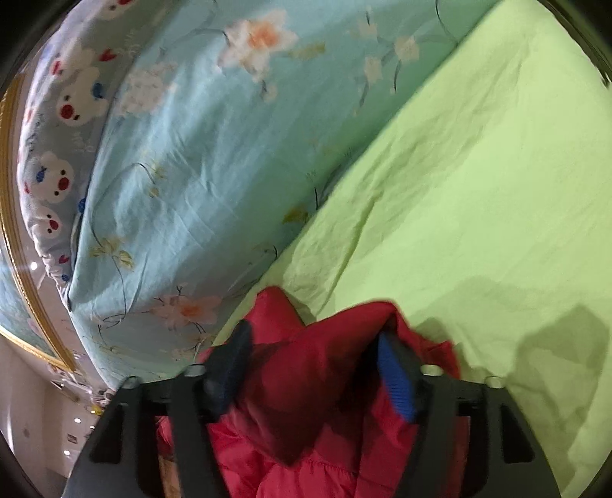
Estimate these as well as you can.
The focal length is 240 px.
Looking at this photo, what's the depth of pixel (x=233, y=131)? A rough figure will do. 15 cm.
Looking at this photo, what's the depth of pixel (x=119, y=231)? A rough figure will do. 19 cm.
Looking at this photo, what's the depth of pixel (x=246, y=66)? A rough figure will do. 12 cm.
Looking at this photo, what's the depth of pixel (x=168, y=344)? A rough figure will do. 34 cm.
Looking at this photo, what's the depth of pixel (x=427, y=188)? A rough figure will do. 15 cm.
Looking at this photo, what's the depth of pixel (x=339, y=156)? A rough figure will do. 17 cm.
